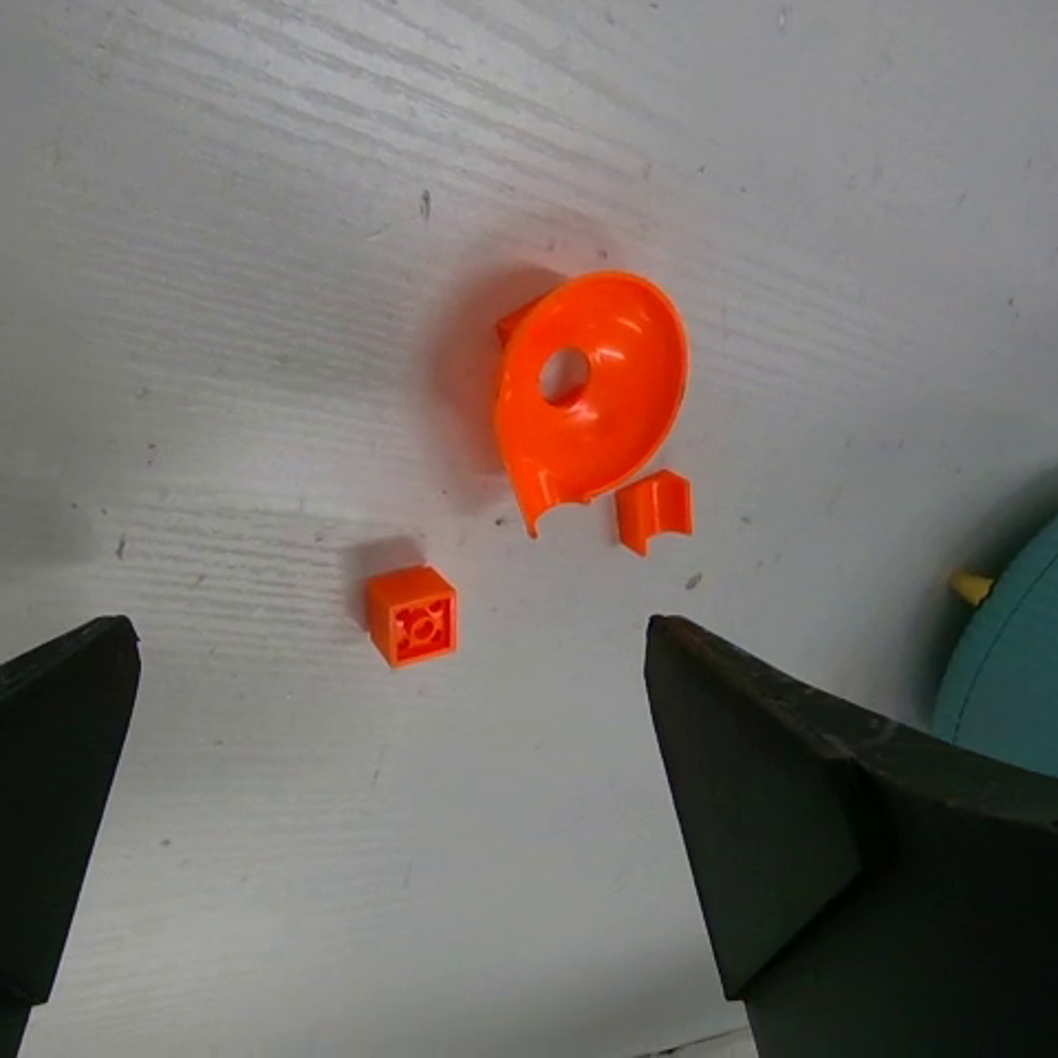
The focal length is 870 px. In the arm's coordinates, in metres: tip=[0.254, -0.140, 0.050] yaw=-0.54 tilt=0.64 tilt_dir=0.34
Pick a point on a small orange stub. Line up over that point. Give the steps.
Small orange stub: pixel (408, 600)
Where the gripper would land: (309, 549)
Error right in the picture ~ 0.017 m
Error up in the picture ~ -0.011 m
Picture right, in the arm's axes = (cos(yaw), sin(yaw)) = (cos(-0.54), sin(-0.54)) = (0.858, -0.514)
Picture up, in the arm's axes = (-sin(yaw), cos(yaw)) = (0.514, 0.858)
Move = error right * picture right + error up * picture up = 0.017 * (0.858, -0.514) + (-0.011) * (0.514, 0.858) = (0.009, -0.018) m
New position = tip + move = (0.254, -0.140) + (0.009, -0.018) = (0.263, -0.158) m
Distance to move = sqrt(0.009**2 + (-0.018)**2) = 0.02012 m
Lined up before moving (within 0.02 m)? 0.02012 >= 0.02, so no
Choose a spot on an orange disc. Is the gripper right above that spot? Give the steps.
Orange disc: pixel (580, 439)
Where the gripper would land: (309, 549)
Error right in the picture ~ 0.055 m
Error up in the picture ~ 0.020 m
Picture right, in the arm's axes = (cos(yaw), sin(yaw)) = (cos(-0.54), sin(-0.54)) = (0.858, -0.514)
Picture up, in the arm's axes = (-sin(yaw), cos(yaw)) = (0.514, 0.858)
Move = error right * picture right + error up * picture up = 0.055 * (0.858, -0.514) + 0.020 * (0.514, 0.858) = (0.057, -0.011) m
New position = tip + move = (0.254, -0.140) + (0.057, -0.011) = (0.311, -0.151) m
Distance to move = sqrt(0.057**2 + (-0.011)**2) = 0.058 m
Lined up (within 0.02 m)? 0.058 >= 0.02, so no
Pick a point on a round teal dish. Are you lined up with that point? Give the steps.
Round teal dish: pixel (1026, 699)
Where the gripper would land: (309, 549)
Error right in the picture ~ 0.214 m
Error up in the picture ~ -0.078 m
Picture right, in the arm's axes = (cos(yaw), sin(yaw)) = (cos(-0.54), sin(-0.54)) = (0.858, -0.514)
Picture up, in the arm's axes = (-sin(yaw), cos(yaw)) = (0.514, 0.858)
Move = error right * picture right + error up * picture up = 0.214 * (0.858, -0.514) + (-0.078) * (0.514, 0.858) = (0.144, -0.177) m
New position = tip + move = (0.254, -0.140) + (0.144, -0.177) = (0.398, -0.317) m
Distance to move = sqrt(0.144**2 + (-0.177)**2) = 0.228 m
Lined up (within 0.02 m)? 0.228 >= 0.02, so no
